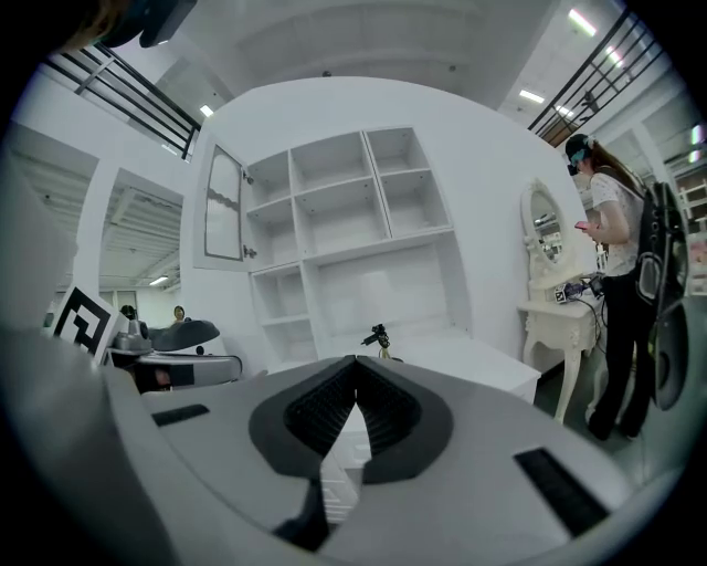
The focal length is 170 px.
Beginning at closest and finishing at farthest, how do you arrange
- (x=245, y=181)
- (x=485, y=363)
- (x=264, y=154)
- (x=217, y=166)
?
1. (x=485, y=363)
2. (x=217, y=166)
3. (x=245, y=181)
4. (x=264, y=154)

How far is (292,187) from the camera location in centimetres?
97.3

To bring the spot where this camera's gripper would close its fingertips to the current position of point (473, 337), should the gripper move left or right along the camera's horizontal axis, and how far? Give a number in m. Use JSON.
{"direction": "right", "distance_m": 0.734}

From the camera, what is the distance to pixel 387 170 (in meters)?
1.246

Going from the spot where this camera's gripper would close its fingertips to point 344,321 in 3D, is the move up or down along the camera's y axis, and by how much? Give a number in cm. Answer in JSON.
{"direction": "down", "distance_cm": 26.4}

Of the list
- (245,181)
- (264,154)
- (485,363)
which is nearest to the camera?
(485,363)

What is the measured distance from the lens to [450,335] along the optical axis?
1.002 m

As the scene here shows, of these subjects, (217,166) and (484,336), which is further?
(484,336)

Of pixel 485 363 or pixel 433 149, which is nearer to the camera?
pixel 485 363

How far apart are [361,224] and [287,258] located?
0.651m

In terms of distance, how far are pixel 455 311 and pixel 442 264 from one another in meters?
0.347

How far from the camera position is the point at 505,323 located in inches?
44.60

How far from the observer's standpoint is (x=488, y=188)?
115.2 cm

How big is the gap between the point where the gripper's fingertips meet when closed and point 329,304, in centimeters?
118.5

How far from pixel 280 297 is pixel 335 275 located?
0.473 m

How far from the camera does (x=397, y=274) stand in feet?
4.045

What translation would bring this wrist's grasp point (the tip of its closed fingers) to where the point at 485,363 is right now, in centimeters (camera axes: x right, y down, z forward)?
(61.8, 33.1, 49.8)

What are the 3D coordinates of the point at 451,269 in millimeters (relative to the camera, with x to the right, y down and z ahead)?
(661, -73, 1030)

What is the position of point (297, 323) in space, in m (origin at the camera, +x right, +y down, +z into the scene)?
(-0.439, 0.343, 1.261)

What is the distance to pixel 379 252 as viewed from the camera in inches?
46.78

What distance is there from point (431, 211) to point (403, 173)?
335 millimetres

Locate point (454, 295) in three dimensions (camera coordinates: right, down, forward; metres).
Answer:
(0.697, 0.108, 1.042)

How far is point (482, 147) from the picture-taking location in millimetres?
1151

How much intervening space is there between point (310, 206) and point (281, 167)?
18.49 inches

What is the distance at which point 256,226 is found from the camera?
1.121 metres

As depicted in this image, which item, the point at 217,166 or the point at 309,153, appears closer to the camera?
the point at 217,166

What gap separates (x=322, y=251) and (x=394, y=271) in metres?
0.580
